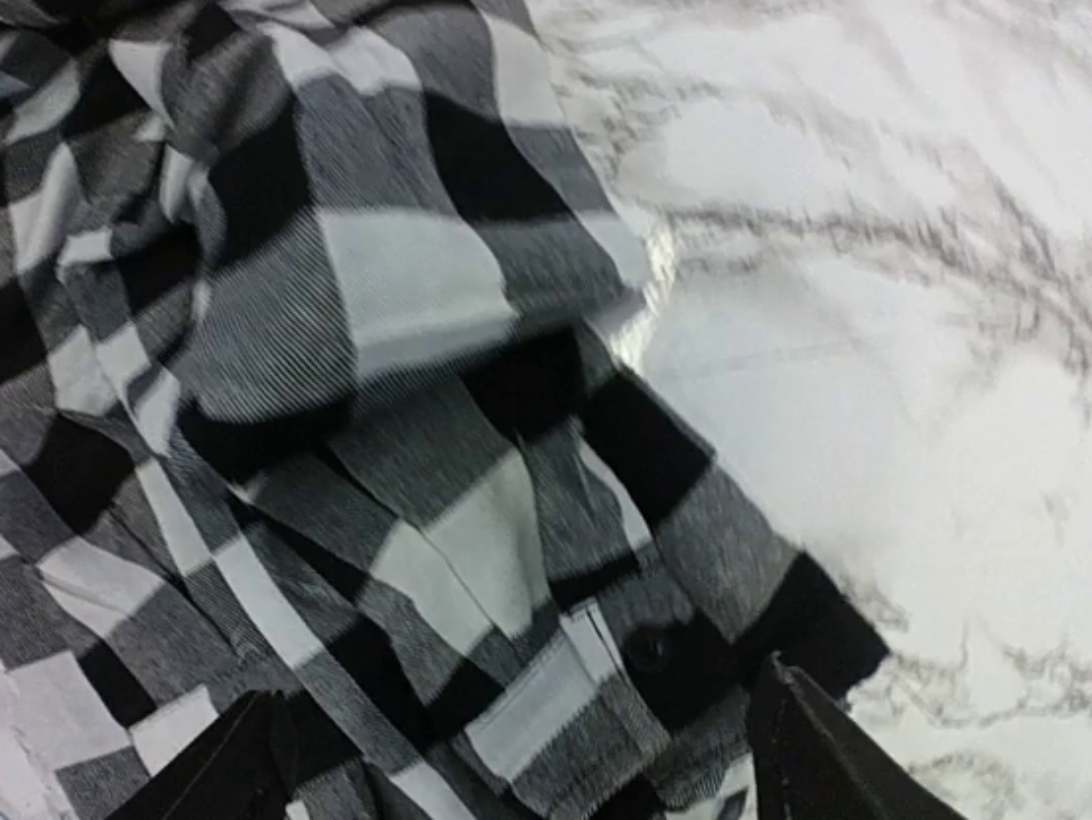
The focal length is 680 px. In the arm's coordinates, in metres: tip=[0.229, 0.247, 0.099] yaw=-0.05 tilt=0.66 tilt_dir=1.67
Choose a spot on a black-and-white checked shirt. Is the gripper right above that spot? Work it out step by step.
Black-and-white checked shirt: pixel (255, 233)
Spot straight below the gripper: (538, 644)
Error right in the image ≈ -0.057 m
Error up in the image ≈ 0.093 m
Image right, in the arm's axes = (cos(yaw), sin(yaw)) = (cos(-0.05), sin(-0.05)) = (0.999, -0.050)
Image up, in the arm's axes = (-sin(yaw), cos(yaw)) = (0.050, 0.999)
Move = error right × image right + error up × image up = -0.057 × (0.999, -0.050) + 0.093 × (0.050, 0.999) = (-0.052, 0.096) m
New position = tip + move = (0.229, 0.247) + (-0.052, 0.096) = (0.177, 0.343) m
Length of the move = √((-0.052)² + 0.096²) = 0.109 m
Lined up (within 0.02 m)? 0.109 ≥ 0.02, so no
